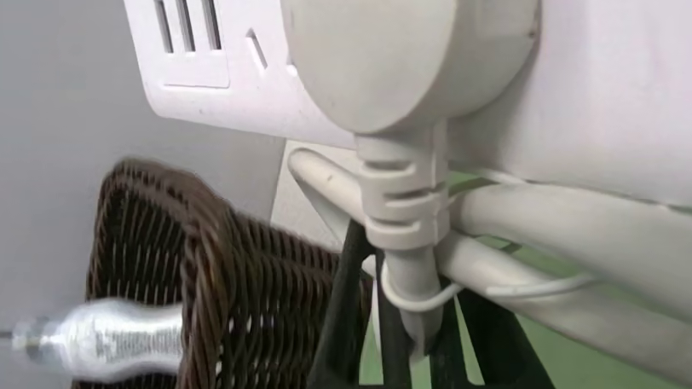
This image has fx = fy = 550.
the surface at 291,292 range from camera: 21 cm
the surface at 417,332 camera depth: 9 cm
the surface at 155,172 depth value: 23 cm
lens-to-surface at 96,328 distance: 28 cm
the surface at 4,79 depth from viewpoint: 30 cm
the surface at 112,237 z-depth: 32 cm
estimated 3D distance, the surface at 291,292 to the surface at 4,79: 21 cm
